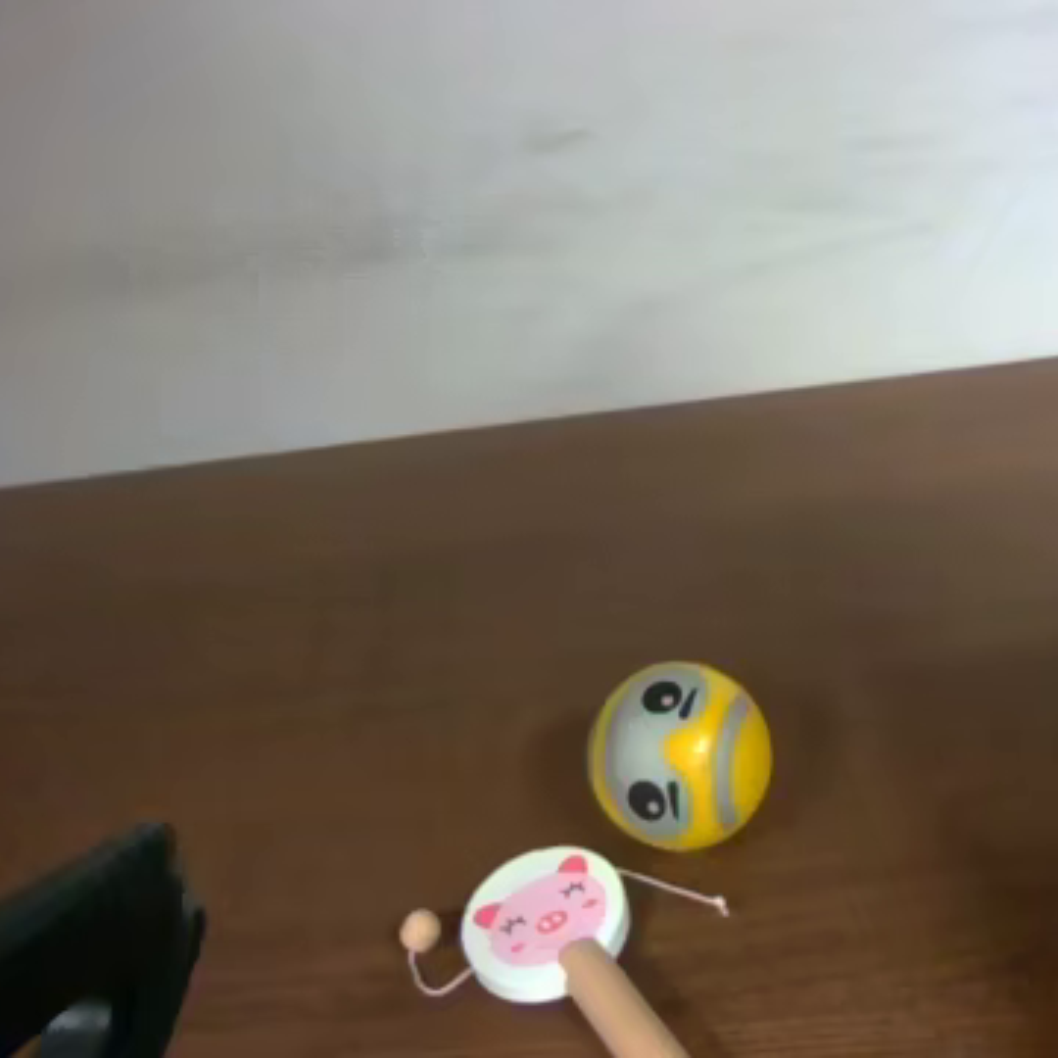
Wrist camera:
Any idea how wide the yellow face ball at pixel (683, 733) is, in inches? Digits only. 2.2
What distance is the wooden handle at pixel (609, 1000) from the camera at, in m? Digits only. 0.255
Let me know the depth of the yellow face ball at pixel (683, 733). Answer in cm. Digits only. 28.2
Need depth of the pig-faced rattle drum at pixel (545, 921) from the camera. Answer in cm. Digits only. 28.1
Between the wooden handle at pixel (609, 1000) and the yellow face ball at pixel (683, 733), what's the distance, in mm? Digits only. 74
